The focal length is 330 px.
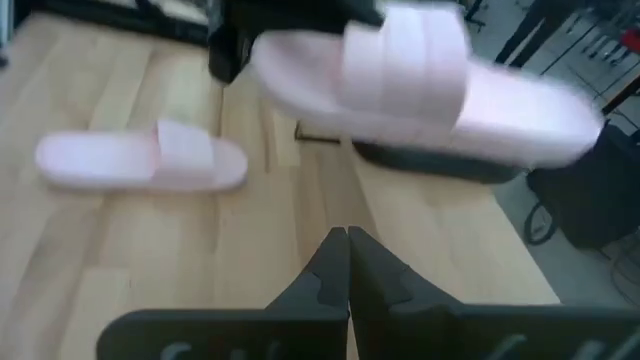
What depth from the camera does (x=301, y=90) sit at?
191 mm

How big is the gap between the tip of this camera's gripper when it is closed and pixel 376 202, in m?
0.24

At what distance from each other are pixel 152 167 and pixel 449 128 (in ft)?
1.19

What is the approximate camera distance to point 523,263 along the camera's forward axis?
35.4 cm

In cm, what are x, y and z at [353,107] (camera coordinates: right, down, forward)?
(2.2, -4.4, 19.1)

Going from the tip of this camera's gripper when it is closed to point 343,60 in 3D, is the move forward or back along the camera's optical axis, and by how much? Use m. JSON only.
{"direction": "forward", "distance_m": 0.071}

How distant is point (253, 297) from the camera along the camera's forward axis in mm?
387

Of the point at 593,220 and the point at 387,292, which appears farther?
the point at 593,220

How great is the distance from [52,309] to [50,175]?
15.5cm

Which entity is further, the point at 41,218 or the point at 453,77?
the point at 41,218

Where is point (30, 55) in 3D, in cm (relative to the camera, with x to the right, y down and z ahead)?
(-46.0, -20.4, 51.8)

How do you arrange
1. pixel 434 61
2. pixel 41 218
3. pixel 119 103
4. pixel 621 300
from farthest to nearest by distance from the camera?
pixel 621 300
pixel 119 103
pixel 41 218
pixel 434 61

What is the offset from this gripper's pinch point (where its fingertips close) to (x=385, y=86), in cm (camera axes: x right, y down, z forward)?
(2.8, -7.2, 7.3)

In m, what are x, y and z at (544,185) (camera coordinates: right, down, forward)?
(1.639, 0.022, 2.317)

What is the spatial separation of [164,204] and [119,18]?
0.44m

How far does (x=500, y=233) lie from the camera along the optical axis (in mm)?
372

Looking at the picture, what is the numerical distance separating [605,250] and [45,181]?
9.779 feet

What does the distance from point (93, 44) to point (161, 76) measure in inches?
5.31

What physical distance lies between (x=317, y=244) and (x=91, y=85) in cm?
44.2

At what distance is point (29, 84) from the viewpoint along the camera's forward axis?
0.48 m

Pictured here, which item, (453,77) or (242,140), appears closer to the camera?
(453,77)

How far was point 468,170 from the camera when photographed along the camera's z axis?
0.41 meters

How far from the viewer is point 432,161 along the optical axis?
0.39 m

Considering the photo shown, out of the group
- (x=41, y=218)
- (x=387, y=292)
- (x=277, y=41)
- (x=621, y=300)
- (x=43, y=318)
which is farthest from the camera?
(x=621, y=300)

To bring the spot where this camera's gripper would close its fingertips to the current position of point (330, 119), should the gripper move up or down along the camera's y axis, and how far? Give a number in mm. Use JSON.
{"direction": "up", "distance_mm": 57}

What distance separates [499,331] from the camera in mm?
36

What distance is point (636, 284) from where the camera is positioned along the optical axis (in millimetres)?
2080
